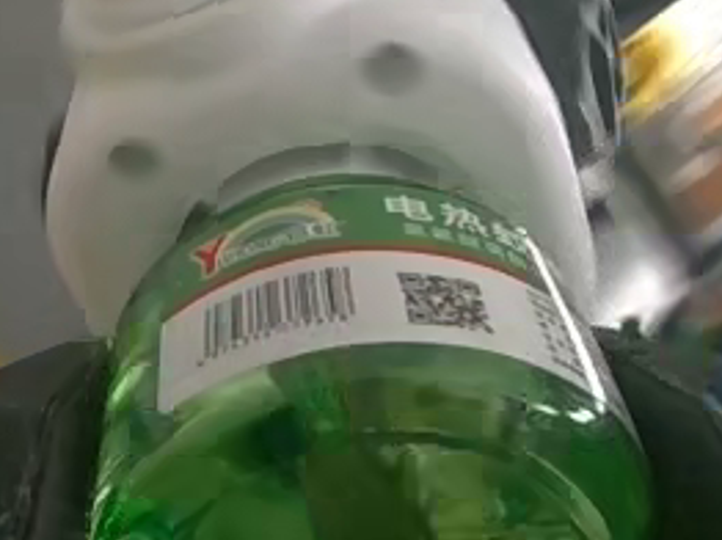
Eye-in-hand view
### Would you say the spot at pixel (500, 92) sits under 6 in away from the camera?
Yes

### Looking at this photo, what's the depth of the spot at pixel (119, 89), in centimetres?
10.4 cm

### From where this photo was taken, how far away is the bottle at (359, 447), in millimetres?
70 mm

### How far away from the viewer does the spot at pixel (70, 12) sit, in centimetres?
10.7 cm

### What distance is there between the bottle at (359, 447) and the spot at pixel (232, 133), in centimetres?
4.2 cm

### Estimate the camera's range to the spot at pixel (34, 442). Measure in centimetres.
7.7 cm

